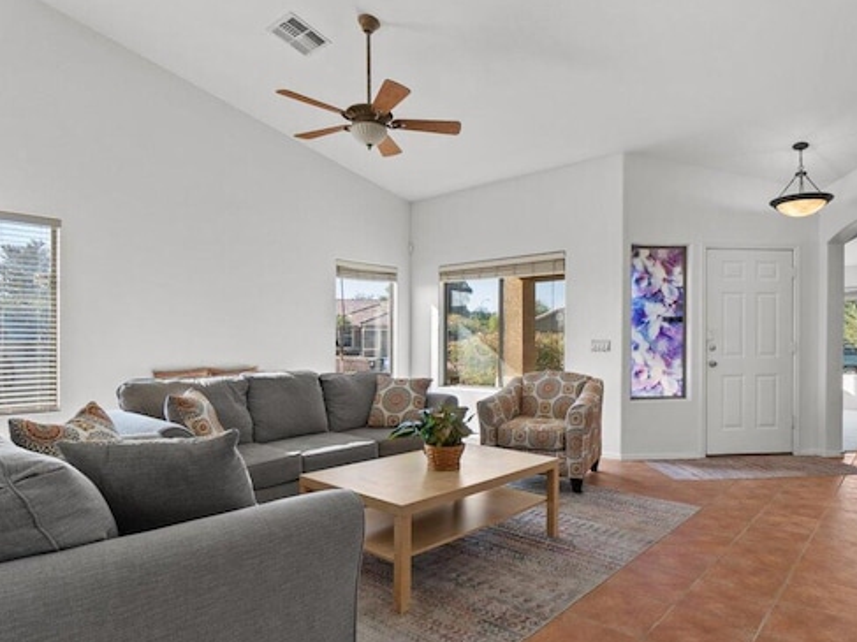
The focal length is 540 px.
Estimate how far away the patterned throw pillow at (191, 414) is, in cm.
305.7
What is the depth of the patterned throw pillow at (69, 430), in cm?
182.7
